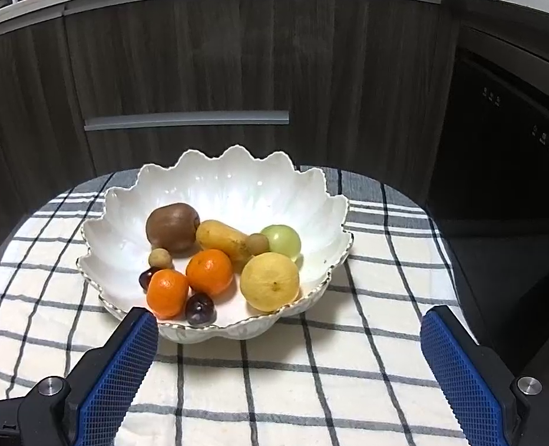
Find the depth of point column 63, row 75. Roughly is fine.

About 81cm

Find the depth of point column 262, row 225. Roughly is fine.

About 45cm

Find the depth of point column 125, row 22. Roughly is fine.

About 74cm

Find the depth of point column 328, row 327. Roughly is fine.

About 33cm

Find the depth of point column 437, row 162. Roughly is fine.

About 89cm

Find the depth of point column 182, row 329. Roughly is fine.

About 26cm

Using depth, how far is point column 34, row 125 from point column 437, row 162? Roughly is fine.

About 117cm

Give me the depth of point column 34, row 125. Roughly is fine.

About 90cm

